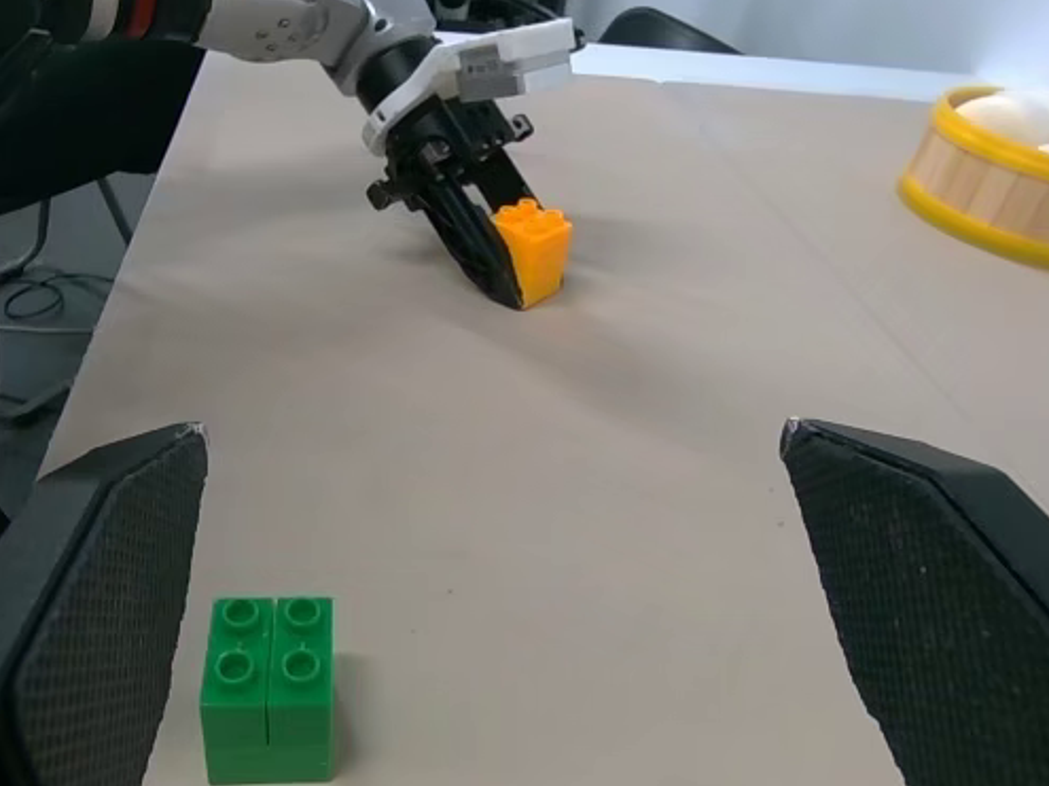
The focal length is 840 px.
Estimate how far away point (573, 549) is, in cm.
28.4
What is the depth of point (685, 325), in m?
0.407
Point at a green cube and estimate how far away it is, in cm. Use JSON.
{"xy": [270, 685], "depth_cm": 18.9}
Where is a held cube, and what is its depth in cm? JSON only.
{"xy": [535, 253], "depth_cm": 38.8}
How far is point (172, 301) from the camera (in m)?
0.381
